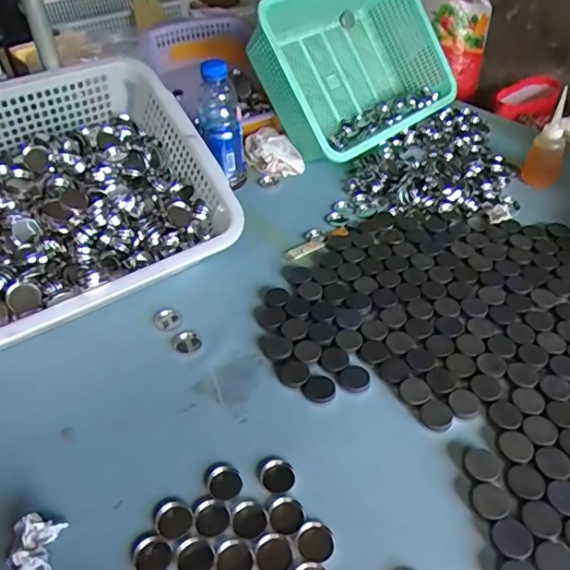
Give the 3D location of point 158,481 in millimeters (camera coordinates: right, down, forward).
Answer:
(-126, 195, 512)

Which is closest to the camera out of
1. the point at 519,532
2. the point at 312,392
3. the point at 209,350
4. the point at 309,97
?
the point at 519,532

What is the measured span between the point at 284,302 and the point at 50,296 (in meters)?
0.281

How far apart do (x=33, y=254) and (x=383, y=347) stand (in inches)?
17.31

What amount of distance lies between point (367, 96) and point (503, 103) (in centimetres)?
113.4

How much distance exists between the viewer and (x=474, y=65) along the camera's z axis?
2.123m

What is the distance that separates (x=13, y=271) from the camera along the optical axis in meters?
0.599

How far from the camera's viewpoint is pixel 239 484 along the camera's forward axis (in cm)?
50.2

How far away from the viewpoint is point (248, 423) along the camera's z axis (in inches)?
21.92

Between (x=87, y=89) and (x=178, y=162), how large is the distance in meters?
0.163

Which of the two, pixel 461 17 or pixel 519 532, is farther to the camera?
pixel 461 17

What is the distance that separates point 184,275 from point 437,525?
1.506ft

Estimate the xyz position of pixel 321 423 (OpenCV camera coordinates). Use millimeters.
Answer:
(39, 148, 550)

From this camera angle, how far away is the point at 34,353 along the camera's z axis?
65.2 cm

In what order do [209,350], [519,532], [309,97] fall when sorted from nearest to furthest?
[519,532], [209,350], [309,97]

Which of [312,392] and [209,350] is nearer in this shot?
[312,392]

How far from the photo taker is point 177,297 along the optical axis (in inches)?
28.25

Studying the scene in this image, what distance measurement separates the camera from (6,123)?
2.317ft

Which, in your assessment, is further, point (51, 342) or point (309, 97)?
point (309, 97)

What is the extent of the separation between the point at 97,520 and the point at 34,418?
6.28 inches

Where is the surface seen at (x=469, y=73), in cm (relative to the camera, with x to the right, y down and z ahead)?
(76.4, -87.5, 213.2)

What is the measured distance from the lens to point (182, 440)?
544 mm

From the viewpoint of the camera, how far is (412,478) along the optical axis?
1.636 ft
